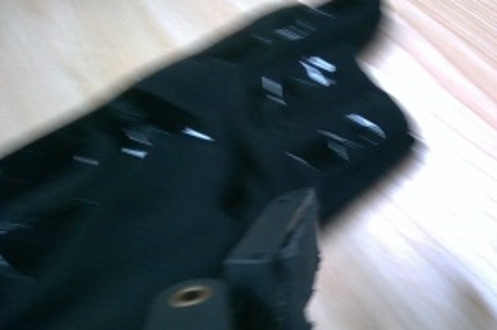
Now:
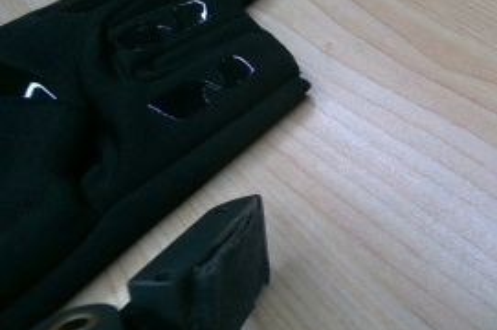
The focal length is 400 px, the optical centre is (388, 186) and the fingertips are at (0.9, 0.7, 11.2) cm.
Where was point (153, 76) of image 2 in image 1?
[290, 125]
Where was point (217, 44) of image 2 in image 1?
[343, 101]
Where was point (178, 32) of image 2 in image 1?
[312, 87]
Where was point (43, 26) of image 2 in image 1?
[202, 71]
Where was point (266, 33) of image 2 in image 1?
[385, 95]
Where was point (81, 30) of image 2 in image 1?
[233, 78]
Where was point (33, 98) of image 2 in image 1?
[196, 137]
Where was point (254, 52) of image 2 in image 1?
[374, 111]
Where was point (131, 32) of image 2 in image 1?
[273, 84]
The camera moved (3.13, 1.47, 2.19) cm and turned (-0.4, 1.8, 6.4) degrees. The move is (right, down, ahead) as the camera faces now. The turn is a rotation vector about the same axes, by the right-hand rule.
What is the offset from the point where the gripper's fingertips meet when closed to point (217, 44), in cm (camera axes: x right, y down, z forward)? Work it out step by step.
In image 1: (343, 101)
Lens distortion: small
Without the rotation = (343, 101) rotated by (0.4, -1.8, -6.4) degrees = (321, 104)
Disparity in x = 321 - 217 = 104 px
Pixels from centre = 321 - 388 = -67 px
Depth = (focal length * move right - pixels from centre * move ahead) / disparity = (400 * 3.13 - (-67) * 2.19) / 104 = (1252 - (-146.73)) / 104 = 1398.73 / 104 = 13.4 cm
Right of the camera = (x - centre x) * depth / focal length = (217 - 388) * 13.4 / 400 = -5.7 cm
Down from the camera = (y - centre y) * depth / focal length = (44 - 186) * 13.4 / 400 = -4.8 cm
From the fingertips = (right, down, depth) - fingertips = (-5.7, -4.8, 13.4) - (0.9, 0.7, 11.2) = (-6.6, -5.5, 2.2) cm
Would the fingertips close on that exact spot? no
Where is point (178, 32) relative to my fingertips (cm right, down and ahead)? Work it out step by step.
In image 1: (312, 87)
Lens distortion: small
Without the rotation = (312, 87) rotated by (0.4, -1.8, -6.4) degrees = (288, 93)
Disparity in x = 288 - 178 = 110 px
Pixels from centre = 288 - 388 = -100 px
Depth = (focal length * move right - pixels from centre * move ahead) / disparity = (400 * 3.13 - (-100) * 2.19) / 110 = (1252 - (-219)) / 110 = 1471 / 110 = 13.4 cm
Right of the camera = (x - centre x) * depth / focal length = (178 - 388) * 13.4 / 400 = -7.0 cm
Down from the camera = (y - centre y) * depth / focal length = (32 - 186) * 13.4 / 400 = -5.2 cm
From the fingertips = (right, down, depth) - fingertips = (-7.0, -5.2, 13.4) - (0.9, 0.7, 11.2) = (-7.9, -5.9, 2.2) cm
Would the fingertips close on that exact spot? no
